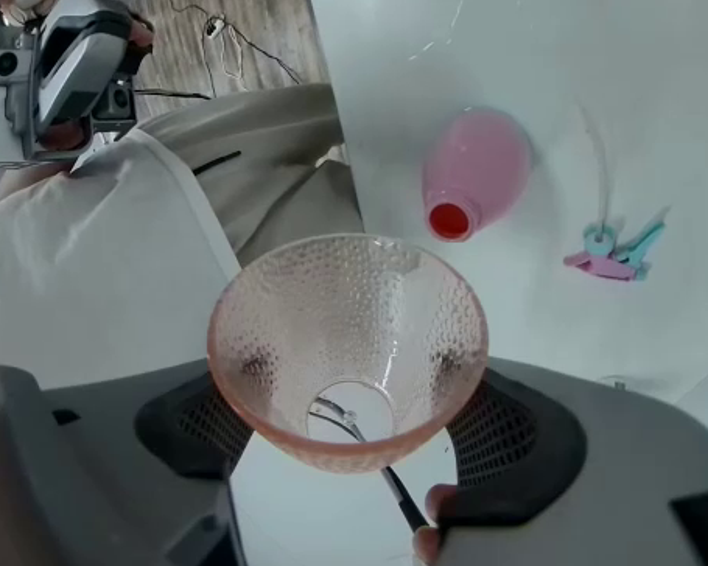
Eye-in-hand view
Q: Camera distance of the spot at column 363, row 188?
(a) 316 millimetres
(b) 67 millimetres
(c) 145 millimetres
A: (a)
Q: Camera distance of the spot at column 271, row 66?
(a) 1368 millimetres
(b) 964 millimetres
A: (b)
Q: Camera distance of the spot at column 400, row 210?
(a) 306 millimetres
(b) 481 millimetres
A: (a)
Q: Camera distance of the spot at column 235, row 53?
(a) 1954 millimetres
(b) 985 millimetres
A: (b)
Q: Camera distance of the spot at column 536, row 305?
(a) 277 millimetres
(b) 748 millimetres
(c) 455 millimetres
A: (a)
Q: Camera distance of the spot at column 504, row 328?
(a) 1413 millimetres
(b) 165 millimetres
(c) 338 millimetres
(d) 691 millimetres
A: (c)
